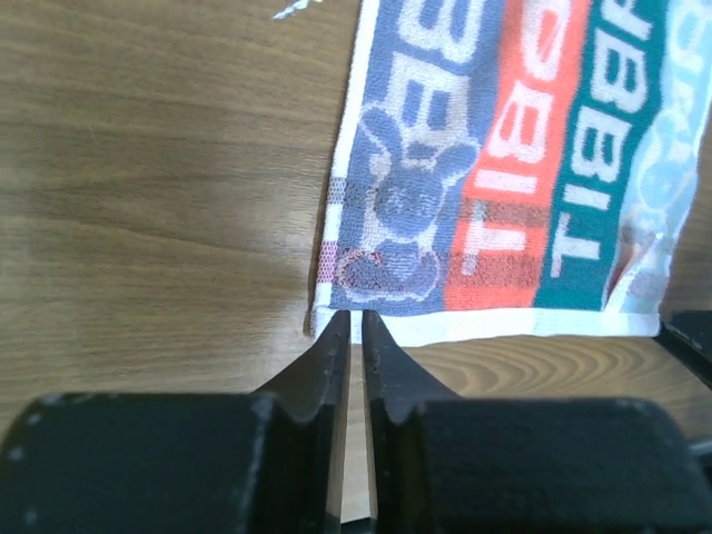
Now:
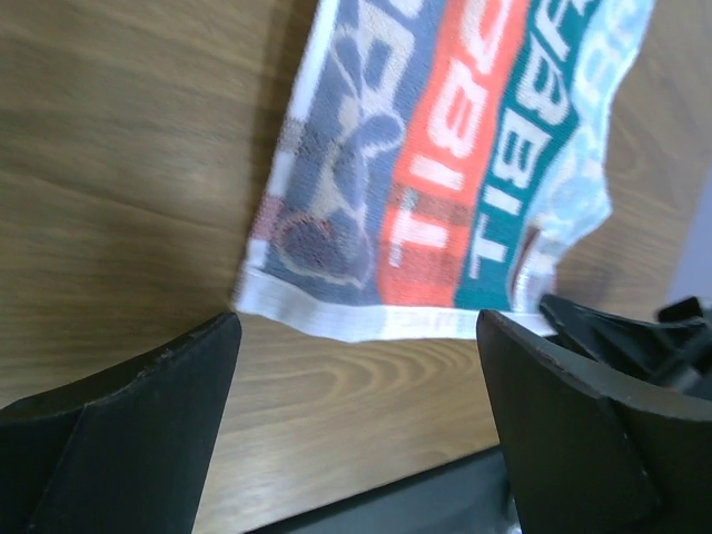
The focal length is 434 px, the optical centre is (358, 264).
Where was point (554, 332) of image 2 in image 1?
[658, 332]
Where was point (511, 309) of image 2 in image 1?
[595, 309]
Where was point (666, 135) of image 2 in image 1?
out of view
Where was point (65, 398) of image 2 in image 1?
on the gripper
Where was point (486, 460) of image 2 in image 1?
hidden
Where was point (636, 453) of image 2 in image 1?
on the gripper
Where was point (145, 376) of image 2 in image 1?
on the gripper
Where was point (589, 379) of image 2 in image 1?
on the gripper
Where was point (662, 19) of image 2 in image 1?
out of view
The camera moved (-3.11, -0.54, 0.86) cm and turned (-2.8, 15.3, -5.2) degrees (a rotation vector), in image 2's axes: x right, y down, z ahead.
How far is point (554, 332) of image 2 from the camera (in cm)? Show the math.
Same point in image 1: (658, 332)
Lens distortion: small
Corrected for the turn = (658, 332) rotated by (2.8, -15.3, 5.2) degrees = (504, 322)
Disparity in x = 504 - 554 = -50 px
Pixels from centre = 504 - 358 = 146 px
Depth = (focal length * move right - pixels from centre * move ahead) / disparity = (434 * (-3.11) - 146 * 0.86) / (-50) = (-1349.74 - 125.56) / (-50) = -1475.3 / (-50) = 29.5 cm
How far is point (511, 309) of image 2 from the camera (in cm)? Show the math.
Same point in image 1: (595, 309)
Lens distortion: small
Corrected for the turn = (595, 309) rotated by (2.8, -15.3, 5.2) degrees = (457, 298)
Disparity in x = 457 - 511 = -54 px
Pixels from centre = 457 - 358 = 99 px
Depth = (focal length * move right - pixels from centre * move ahead) / disparity = (434 * (-3.11) - 99 * 0.86) / (-54) = (-1349.74 - 85.14) / (-54) = -1434.88 / (-54) = 26.6 cm
